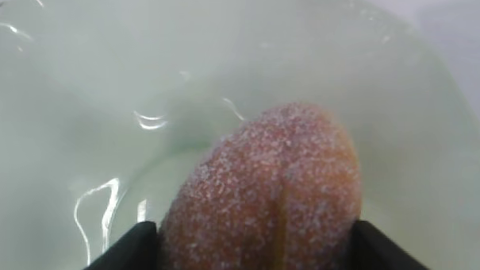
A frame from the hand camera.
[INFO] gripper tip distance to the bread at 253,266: 25 millimeters.
